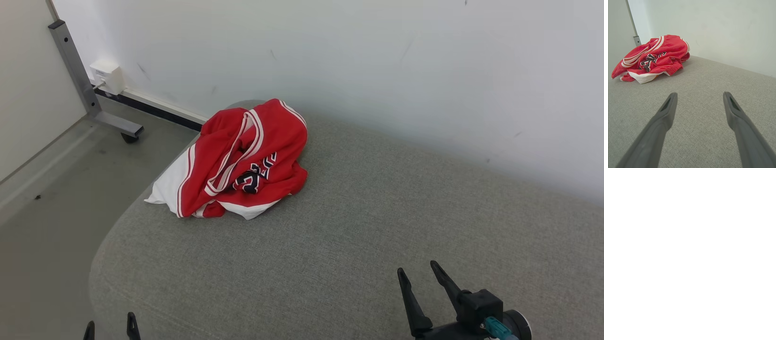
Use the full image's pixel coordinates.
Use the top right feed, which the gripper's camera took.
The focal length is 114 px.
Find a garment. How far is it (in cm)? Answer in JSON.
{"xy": [655, 58], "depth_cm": 36.4}
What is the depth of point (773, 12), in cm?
41.1
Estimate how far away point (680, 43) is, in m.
0.40
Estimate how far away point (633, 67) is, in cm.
36.9
